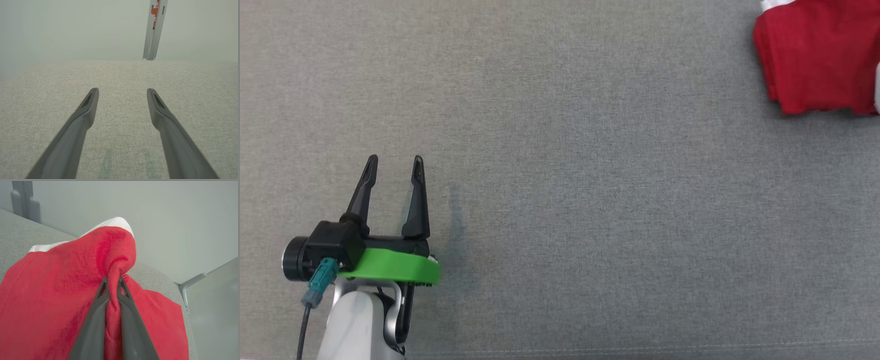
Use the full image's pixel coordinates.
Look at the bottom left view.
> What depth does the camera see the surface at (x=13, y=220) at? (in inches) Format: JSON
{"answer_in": 8.8}
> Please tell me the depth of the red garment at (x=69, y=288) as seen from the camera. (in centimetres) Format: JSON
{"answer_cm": 13.9}
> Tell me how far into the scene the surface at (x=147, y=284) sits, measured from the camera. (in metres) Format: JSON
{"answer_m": 0.307}
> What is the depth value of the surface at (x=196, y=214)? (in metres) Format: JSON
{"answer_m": 0.490}
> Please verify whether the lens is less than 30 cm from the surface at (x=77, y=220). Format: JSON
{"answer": false}
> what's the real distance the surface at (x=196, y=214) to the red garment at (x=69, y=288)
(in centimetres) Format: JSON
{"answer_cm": 55.4}
